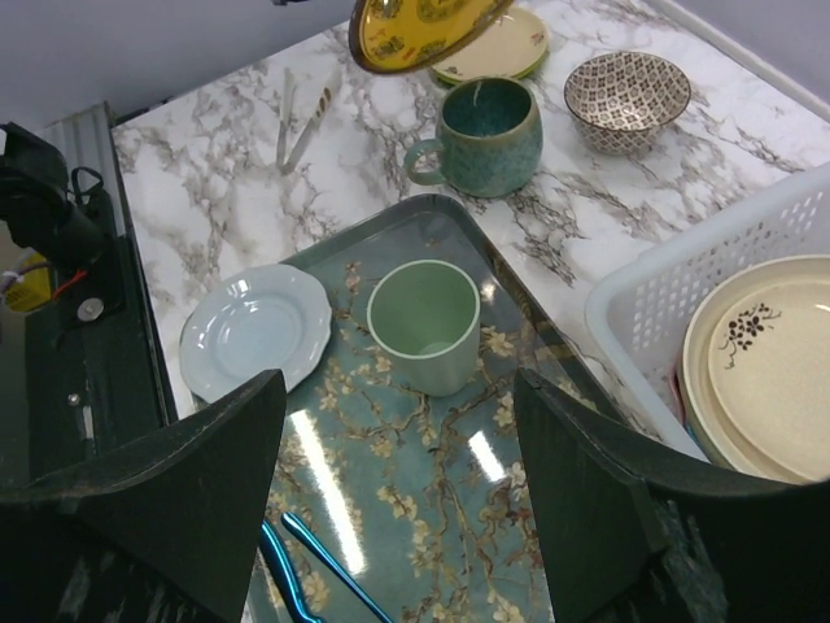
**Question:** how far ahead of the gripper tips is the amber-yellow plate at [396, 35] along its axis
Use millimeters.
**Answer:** 272 millimeters

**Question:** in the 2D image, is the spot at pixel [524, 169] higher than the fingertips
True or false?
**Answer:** True

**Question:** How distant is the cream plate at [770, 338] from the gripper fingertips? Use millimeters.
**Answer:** 336 millimeters

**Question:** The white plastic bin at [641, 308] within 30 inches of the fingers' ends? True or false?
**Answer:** True

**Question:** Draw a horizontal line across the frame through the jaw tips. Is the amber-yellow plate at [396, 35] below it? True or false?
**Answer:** False

